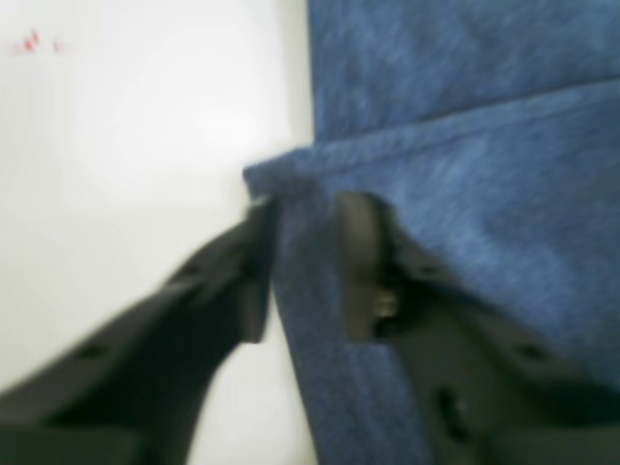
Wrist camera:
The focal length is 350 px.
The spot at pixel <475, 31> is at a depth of 13 centimeters.
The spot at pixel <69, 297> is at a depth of 13 centimeters.
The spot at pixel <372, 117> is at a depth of 13 centimeters.
